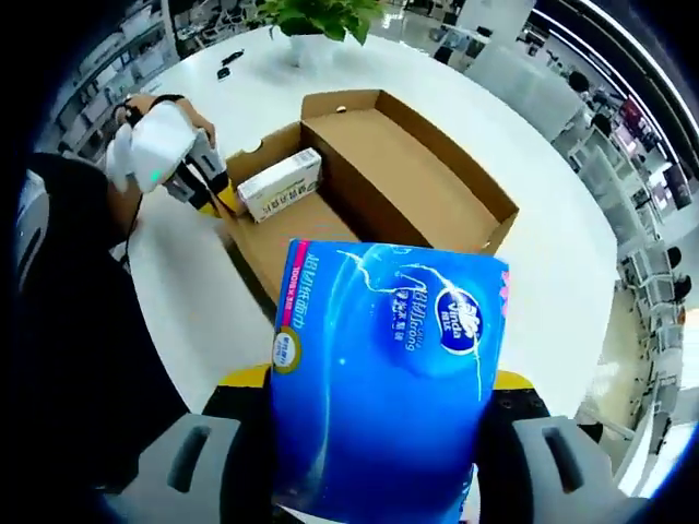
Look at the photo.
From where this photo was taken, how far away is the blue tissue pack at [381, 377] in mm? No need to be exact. 70 mm.
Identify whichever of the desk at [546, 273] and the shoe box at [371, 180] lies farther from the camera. The desk.
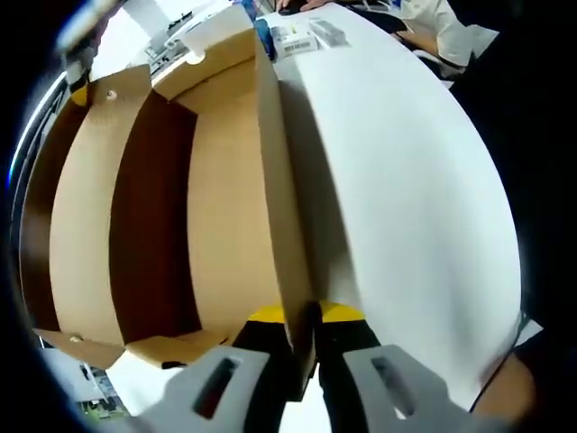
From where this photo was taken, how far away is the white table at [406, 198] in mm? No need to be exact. 148 mm.
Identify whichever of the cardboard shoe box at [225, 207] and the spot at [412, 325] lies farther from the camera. The cardboard shoe box at [225, 207].
